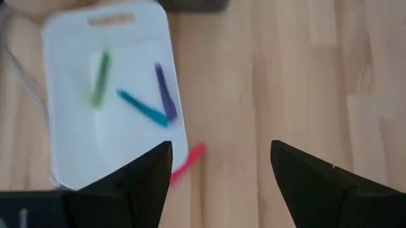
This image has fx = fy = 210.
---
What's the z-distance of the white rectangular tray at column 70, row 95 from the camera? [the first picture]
around 10.0 in
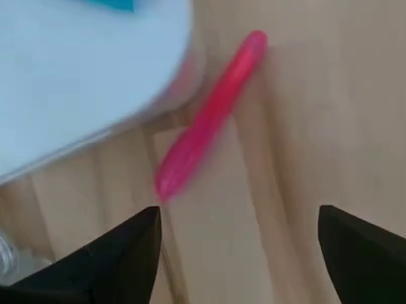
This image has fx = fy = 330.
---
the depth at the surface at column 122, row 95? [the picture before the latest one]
around 11.8 in
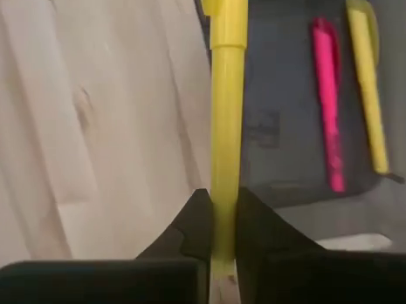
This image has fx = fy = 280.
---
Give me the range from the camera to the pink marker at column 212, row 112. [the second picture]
around 6.1 in
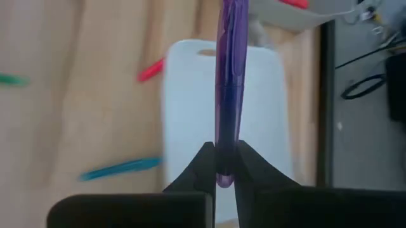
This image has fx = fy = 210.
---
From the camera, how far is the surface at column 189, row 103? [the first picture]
around 11.9 in
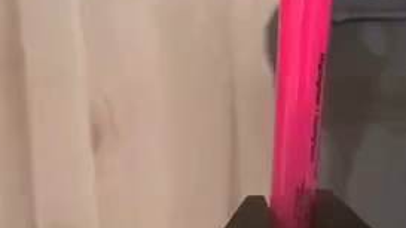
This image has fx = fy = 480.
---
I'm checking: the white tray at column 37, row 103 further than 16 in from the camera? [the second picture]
no
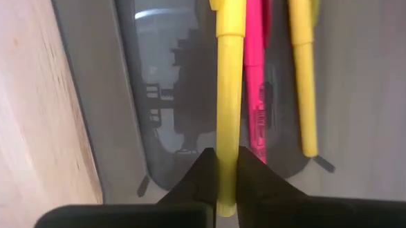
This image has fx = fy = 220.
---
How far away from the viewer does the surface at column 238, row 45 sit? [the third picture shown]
around 3.4 in
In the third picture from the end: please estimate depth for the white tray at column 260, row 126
around 10.8 in
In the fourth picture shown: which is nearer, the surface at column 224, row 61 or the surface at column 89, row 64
the surface at column 224, row 61
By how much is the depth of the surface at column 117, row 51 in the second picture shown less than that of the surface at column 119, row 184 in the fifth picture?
5.8 in
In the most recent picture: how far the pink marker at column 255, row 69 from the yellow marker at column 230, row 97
around 2.2 in
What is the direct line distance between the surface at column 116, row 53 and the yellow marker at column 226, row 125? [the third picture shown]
around 7.2 in
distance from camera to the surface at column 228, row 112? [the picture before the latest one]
around 11.2 in
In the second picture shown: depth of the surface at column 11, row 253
around 6.6 in
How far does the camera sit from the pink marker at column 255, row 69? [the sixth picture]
around 5.4 in
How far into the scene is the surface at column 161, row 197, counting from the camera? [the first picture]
around 3.4 in
